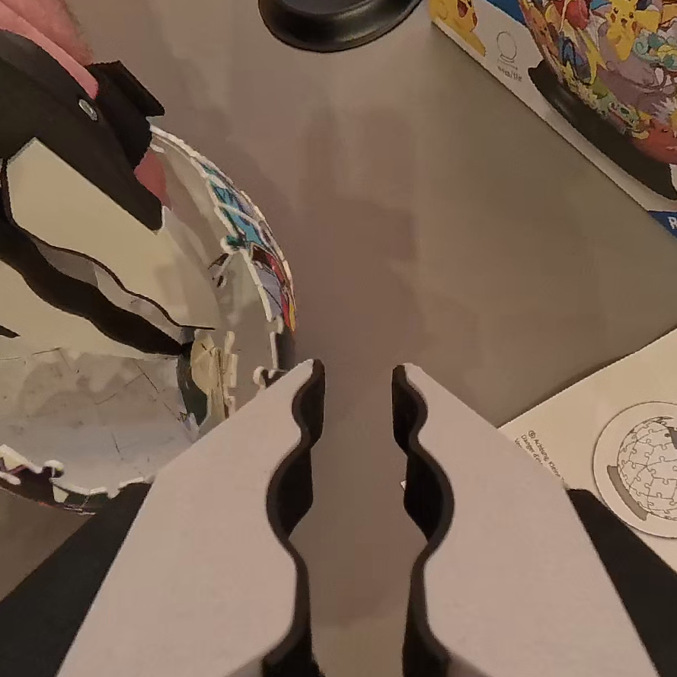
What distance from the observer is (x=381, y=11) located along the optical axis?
32.0cm

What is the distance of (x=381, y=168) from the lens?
0.969 ft

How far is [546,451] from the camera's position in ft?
0.743

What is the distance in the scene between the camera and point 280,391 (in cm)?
11.8

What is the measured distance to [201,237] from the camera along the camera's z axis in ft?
0.738

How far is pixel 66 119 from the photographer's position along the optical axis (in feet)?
0.559

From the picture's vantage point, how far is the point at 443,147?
0.957 ft

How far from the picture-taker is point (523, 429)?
0.761 feet

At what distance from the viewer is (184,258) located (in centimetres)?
20.7
